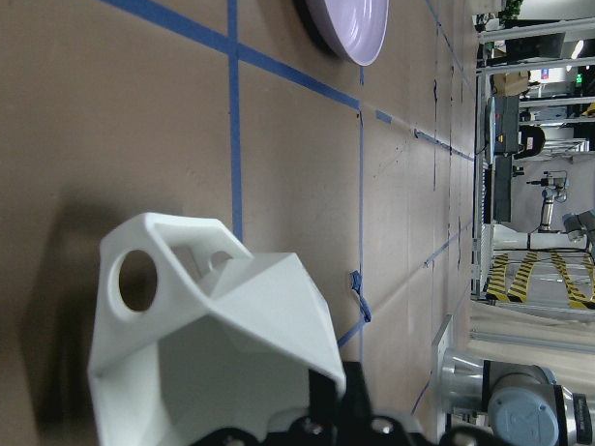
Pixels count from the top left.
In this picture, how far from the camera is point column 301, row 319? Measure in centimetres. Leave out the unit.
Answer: 16.7
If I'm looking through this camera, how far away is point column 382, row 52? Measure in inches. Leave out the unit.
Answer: 21.5
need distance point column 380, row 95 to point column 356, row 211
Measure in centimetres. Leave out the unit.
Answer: 16.4
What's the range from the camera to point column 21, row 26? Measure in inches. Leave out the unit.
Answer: 5.9
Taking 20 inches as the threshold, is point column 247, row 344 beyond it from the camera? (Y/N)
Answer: N
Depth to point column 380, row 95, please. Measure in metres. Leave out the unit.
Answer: 0.542
